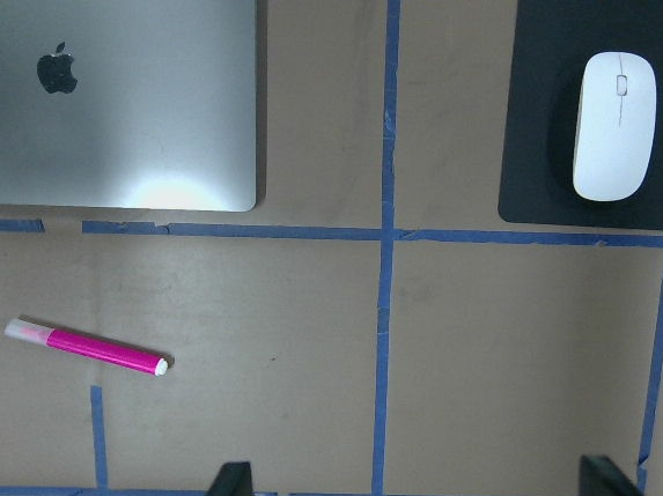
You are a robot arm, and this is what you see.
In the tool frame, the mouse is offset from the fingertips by 17.2cm to the right, 14.6cm up and 26.6cm forward.
